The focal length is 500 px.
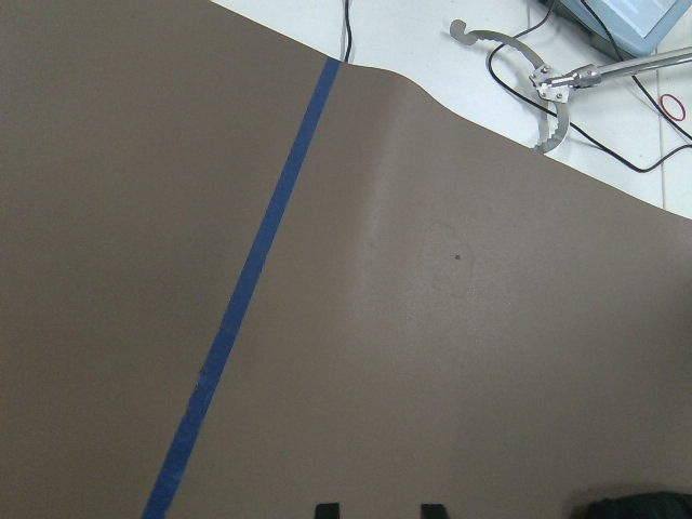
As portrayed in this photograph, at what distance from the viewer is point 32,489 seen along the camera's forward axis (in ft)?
0.70

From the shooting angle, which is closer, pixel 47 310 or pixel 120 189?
pixel 47 310

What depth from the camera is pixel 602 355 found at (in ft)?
1.10

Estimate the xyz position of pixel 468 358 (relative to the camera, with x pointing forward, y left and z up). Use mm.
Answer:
(304, -74, -58)

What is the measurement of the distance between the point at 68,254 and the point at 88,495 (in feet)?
0.38

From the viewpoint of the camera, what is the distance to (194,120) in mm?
307

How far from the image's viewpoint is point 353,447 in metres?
0.26

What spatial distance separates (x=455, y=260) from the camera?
32.8cm

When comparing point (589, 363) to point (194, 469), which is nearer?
point (194, 469)

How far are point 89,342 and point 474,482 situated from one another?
21.4 cm

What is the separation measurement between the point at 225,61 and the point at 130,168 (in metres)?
0.10

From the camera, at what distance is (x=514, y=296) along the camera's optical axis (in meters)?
0.33

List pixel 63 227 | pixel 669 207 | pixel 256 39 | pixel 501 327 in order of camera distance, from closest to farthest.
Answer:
pixel 63 227 < pixel 501 327 < pixel 256 39 < pixel 669 207

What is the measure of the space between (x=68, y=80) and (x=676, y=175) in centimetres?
64.2

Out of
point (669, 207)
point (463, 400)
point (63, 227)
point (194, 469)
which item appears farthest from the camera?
point (669, 207)

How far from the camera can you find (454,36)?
0.57 metres

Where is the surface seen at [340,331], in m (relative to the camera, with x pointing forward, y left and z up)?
(0.285, 0.004, -0.039)

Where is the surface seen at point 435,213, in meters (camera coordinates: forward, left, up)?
(0.337, -0.059, 0.033)

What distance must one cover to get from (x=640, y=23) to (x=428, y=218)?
1.761 ft

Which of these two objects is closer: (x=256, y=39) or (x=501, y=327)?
(x=501, y=327)

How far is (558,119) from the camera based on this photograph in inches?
21.53

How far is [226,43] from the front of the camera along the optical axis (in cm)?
33.6

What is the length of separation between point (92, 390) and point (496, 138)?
1.034 feet
